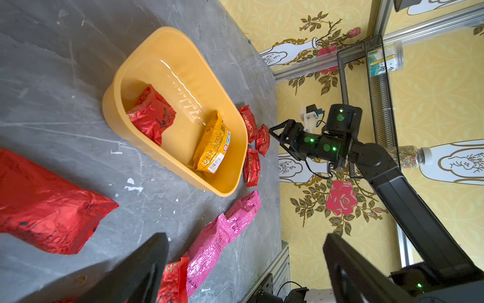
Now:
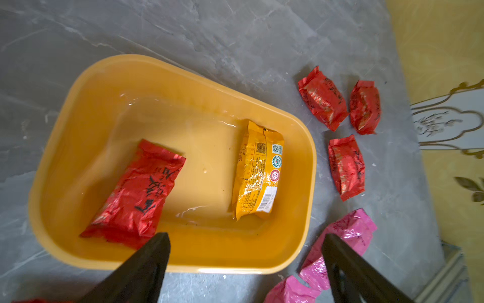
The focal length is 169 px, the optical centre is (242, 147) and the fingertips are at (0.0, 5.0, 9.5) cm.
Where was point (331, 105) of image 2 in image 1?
[252, 128]
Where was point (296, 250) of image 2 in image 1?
[232, 190]
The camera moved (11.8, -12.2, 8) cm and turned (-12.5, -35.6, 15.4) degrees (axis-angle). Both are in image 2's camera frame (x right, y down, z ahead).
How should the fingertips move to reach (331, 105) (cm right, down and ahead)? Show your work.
In image 1: (252, 128)
Lens distortion: small
Corrected for the turn = (252, 128) rotated by (12.5, 35.6, -15.4) degrees = (368, 57)
Disparity in y = 57 - 105 = -48 px
Pixels from centre = 57 - 147 = -90 px
Depth = (focal length * move down - pixels from centre * move ahead) / disparity = (169 * (-12.2) - (-90) * 8) / (-48) = (-2061.8 - (-720)) / (-48) = -1341.8 / (-48) = 28.0 cm
Right of the camera: about 14.7 cm
Down from the camera: about -6.4 cm
Offset = (right, down, depth) - fingertips = (14.7, -6.4, 28.0) - (0.0, 5.0, 9.5) = (14.7, -11.4, 18.5) cm
Would closing now pinch that exact spot? no
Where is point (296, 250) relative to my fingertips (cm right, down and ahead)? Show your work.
In image 1: (232, 190)
Lens distortion: small
Corrected for the turn = (232, 190) rotated by (12.5, 35.6, -15.4) degrees = (355, 141)
Disparity in y = 141 - 250 = -109 px
Pixels from centre = 141 - 147 = -6 px
Depth = (focal length * move down - pixels from centre * move ahead) / disparity = (169 * (-12.2) - (-6) * 8) / (-109) = (-2061.8 - (-48)) / (-109) = -2013.8 / (-109) = 18.5 cm
Right of the camera: about 5.9 cm
Down from the camera: about 10.6 cm
Offset = (right, down, depth) - fingertips = (5.9, 10.6, 18.5) - (0.0, 5.0, 9.5) = (5.9, 5.6, 9.0) cm
Would closing now pinch that exact spot? no
